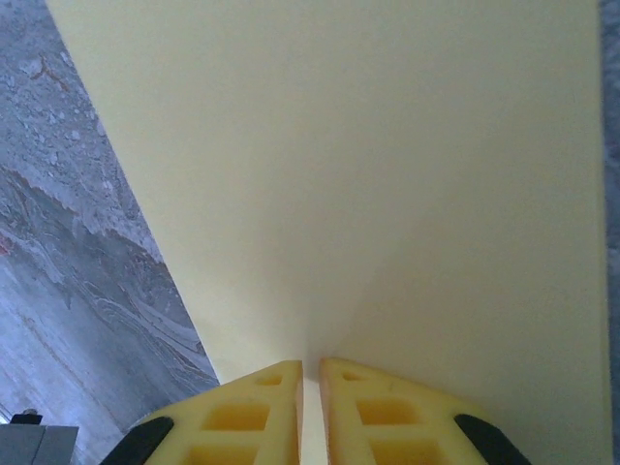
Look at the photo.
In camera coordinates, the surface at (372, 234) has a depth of 70 mm.
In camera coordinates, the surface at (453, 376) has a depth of 72 mm.
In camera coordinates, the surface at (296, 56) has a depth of 64 mm.
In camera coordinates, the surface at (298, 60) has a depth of 64 mm.
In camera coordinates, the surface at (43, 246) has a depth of 171 mm.
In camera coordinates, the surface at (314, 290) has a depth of 83 mm.
